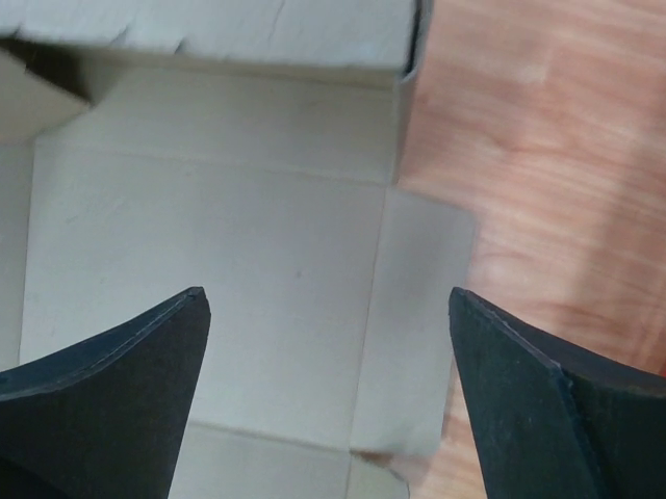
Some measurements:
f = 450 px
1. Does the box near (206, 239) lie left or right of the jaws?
left
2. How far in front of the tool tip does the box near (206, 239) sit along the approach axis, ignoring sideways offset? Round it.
0.12 m
